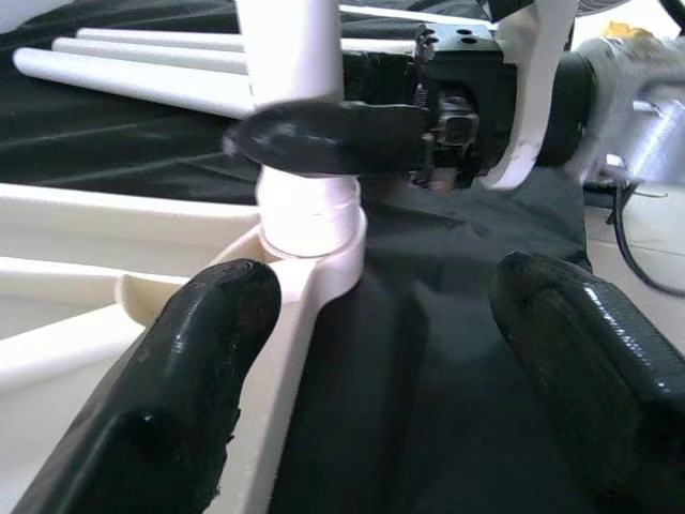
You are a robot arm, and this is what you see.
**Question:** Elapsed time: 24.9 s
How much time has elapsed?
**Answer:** 24.9 s

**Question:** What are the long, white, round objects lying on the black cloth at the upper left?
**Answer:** White tubes or poles

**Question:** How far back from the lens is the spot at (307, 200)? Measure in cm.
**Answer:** Looks like 19.9 centimetres.

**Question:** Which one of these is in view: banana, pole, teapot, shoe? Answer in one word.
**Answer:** Pole

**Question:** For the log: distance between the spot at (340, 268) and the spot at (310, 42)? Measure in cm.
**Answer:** Best guess: 12.0 centimetres.

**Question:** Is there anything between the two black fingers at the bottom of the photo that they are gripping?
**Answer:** No, nothing

